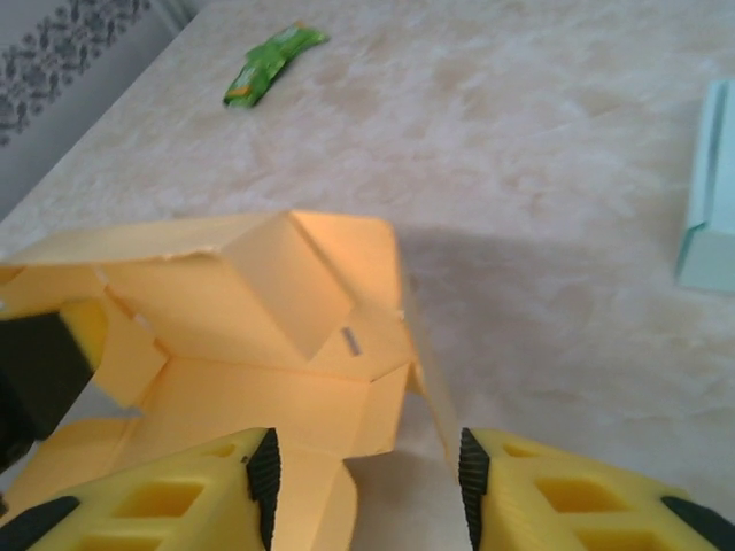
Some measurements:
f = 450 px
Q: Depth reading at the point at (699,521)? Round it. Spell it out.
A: six centimetres
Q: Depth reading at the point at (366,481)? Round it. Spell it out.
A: twenty-two centimetres
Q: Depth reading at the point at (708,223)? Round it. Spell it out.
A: nineteen centimetres
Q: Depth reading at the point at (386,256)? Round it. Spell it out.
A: fifteen centimetres
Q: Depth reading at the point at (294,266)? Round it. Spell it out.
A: sixteen centimetres
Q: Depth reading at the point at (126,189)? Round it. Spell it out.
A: forty-six centimetres
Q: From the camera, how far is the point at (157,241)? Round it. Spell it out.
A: seventeen centimetres
